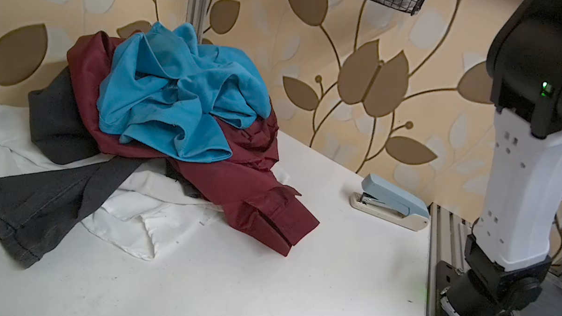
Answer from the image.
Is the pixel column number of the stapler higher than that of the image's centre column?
Yes
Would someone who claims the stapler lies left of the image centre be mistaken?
Yes
